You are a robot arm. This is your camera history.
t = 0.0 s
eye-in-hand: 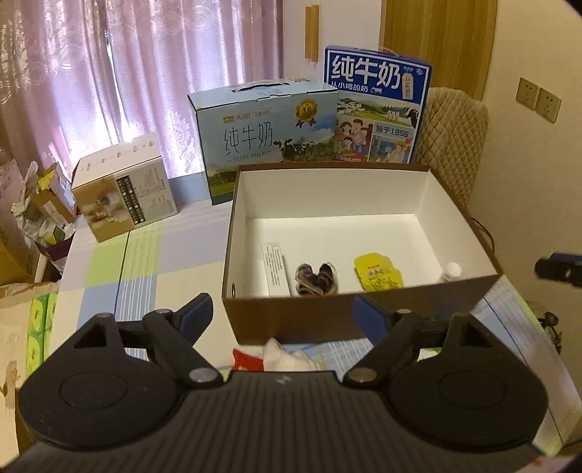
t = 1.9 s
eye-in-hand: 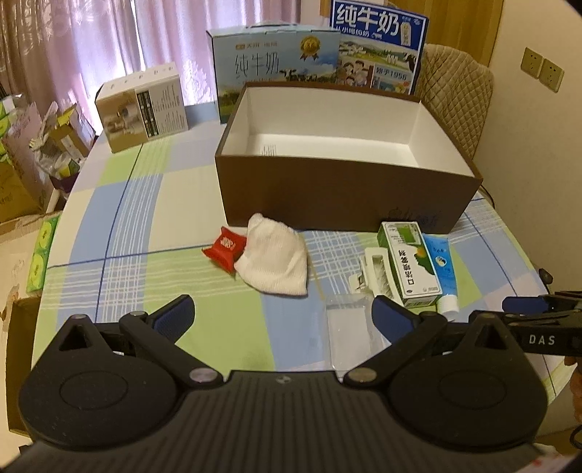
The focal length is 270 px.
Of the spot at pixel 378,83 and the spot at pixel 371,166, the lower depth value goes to the spot at pixel 371,166.
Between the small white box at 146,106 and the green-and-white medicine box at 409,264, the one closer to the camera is the green-and-white medicine box.
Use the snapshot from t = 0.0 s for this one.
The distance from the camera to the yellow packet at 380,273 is 14.9 inches.
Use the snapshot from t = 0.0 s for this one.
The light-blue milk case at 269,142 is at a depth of 18.9 inches.
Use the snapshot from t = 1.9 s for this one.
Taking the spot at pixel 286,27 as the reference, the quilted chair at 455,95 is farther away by 8.6 inches.
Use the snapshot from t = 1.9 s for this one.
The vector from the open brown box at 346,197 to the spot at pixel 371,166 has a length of 2.1 inches.
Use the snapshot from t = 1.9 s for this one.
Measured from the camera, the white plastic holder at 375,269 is 11.8 inches away.
